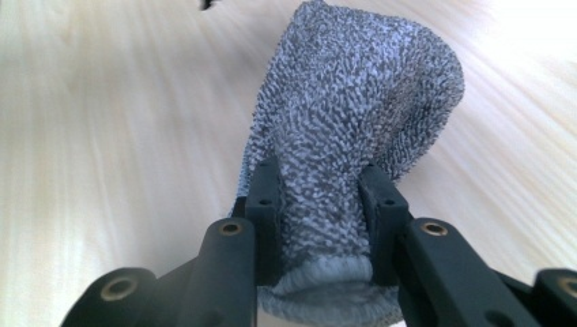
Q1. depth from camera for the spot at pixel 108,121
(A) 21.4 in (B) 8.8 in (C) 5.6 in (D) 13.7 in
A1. B

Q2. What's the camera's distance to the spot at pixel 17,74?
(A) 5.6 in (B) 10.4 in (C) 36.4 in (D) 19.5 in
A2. B

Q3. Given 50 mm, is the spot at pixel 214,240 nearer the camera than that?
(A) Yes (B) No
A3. B

